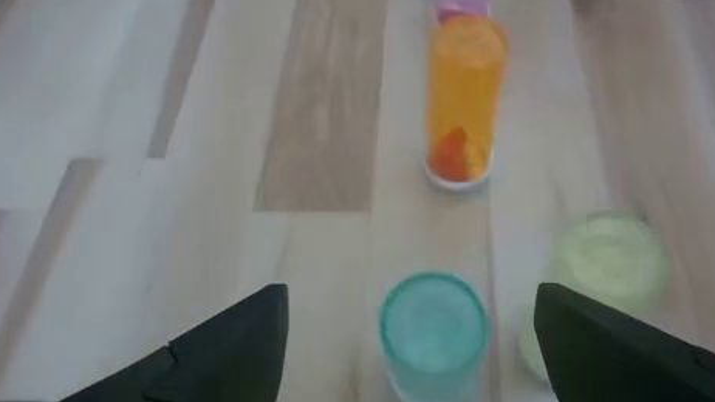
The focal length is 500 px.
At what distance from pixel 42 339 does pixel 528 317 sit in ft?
0.553

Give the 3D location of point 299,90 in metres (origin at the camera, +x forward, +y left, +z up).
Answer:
(0.226, 0.026, 0.049)

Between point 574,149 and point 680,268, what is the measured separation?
0.057 m

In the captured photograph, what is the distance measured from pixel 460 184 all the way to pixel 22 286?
6.65 inches

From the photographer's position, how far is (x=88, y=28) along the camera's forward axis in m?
0.266

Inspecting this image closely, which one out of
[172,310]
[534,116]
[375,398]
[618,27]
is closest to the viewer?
[375,398]

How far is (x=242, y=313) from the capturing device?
8.8cm

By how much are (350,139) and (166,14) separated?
133mm

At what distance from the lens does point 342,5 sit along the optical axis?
253 millimetres

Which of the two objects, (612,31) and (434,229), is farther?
(612,31)

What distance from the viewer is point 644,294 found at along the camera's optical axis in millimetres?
102

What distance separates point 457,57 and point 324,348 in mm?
99

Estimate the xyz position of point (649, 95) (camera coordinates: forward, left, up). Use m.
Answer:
(0.203, -0.119, 0.043)

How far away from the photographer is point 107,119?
23.0 cm

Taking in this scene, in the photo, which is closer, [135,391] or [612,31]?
[135,391]

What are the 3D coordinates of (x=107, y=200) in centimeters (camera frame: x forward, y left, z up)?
(20.6, 10.2, 0.0)

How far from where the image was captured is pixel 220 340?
76 millimetres

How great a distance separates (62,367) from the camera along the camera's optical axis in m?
0.172

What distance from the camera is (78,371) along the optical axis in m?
0.170

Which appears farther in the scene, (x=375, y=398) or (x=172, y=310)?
(x=172, y=310)

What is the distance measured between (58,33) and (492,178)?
236 mm

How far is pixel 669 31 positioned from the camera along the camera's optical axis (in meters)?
0.220

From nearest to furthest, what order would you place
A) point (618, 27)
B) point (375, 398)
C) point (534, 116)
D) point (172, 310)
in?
point (375, 398) < point (172, 310) < point (534, 116) < point (618, 27)
